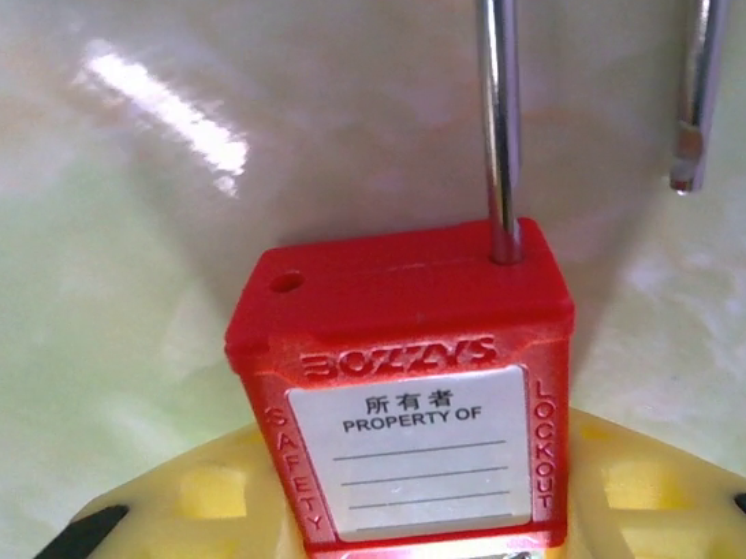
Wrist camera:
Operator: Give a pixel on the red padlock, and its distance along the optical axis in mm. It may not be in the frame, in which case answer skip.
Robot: 403,382, 62 mm
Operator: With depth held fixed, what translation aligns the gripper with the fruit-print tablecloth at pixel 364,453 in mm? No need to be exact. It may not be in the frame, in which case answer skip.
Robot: skip
